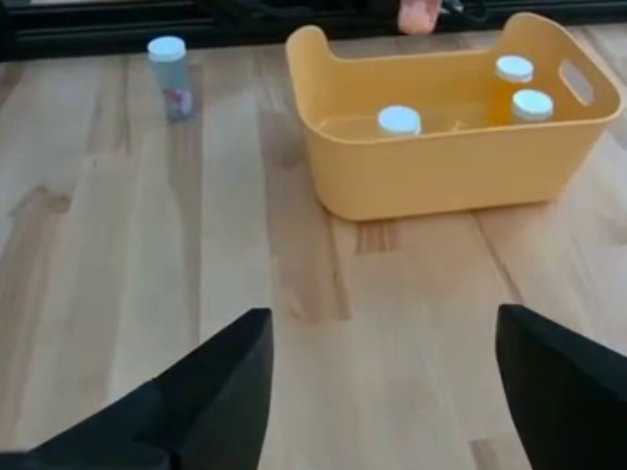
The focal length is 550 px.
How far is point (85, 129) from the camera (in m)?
0.43
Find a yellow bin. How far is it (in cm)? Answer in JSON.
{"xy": [474, 166], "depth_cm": 33.0}
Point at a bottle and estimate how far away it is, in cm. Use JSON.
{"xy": [534, 107], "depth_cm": 35.5}
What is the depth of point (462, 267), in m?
0.34
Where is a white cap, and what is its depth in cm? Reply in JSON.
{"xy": [166, 48], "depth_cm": 40.8}
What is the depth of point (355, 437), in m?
0.27
